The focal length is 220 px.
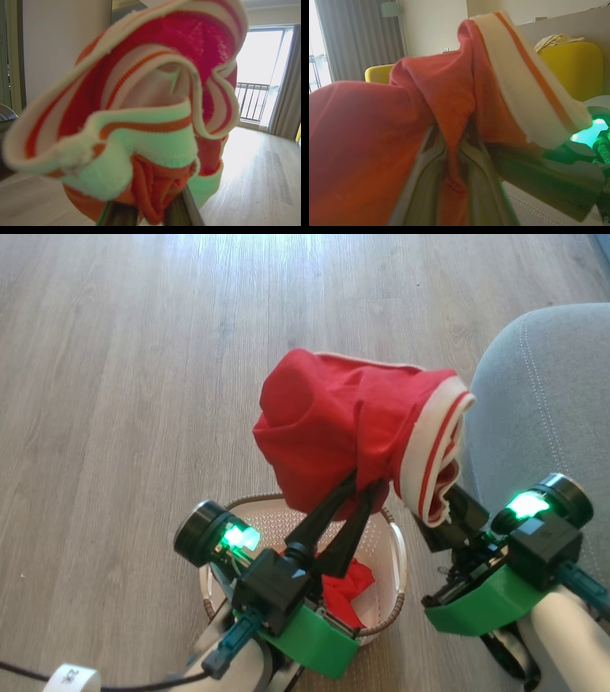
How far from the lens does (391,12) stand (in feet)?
10.74

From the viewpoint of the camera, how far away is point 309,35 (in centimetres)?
289.9

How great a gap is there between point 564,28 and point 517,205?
1408 millimetres

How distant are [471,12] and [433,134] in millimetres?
2426

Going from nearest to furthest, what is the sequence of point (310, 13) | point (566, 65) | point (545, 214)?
point (545, 214)
point (566, 65)
point (310, 13)

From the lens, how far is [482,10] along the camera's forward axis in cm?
230.4

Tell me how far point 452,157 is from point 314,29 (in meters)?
3.69

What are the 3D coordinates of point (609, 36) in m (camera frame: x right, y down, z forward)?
(0.934, -0.476, 1.280)

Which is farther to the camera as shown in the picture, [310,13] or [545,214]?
[310,13]

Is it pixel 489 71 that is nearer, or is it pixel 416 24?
pixel 489 71

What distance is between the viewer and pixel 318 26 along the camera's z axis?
287.7cm

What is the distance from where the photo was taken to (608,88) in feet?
4.50

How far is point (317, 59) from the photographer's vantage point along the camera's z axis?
301.1 cm

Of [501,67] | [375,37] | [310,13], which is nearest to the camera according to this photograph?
[501,67]

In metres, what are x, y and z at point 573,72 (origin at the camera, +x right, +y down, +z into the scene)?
(0.667, -0.239, 1.239)

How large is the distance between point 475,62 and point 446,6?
2721 millimetres

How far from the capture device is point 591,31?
1347 millimetres

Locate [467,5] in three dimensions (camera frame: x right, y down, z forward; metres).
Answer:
(0.080, -1.164, 2.224)

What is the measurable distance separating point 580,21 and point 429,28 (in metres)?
2.05

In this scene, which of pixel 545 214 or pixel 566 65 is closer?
pixel 545 214

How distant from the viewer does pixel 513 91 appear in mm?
92

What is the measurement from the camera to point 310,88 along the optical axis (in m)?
3.00

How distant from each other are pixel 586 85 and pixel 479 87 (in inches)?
54.85
